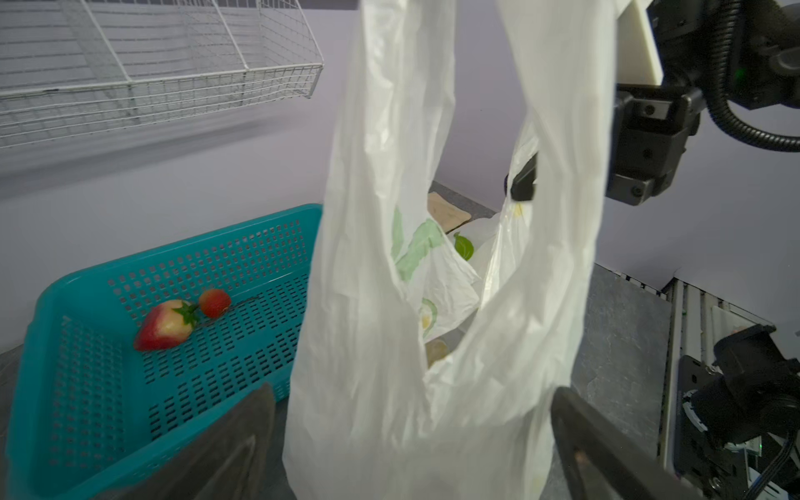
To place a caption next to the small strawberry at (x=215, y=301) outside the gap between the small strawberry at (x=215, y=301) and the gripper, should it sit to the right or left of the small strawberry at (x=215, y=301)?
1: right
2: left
2
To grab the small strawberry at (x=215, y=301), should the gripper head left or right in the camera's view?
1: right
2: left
2
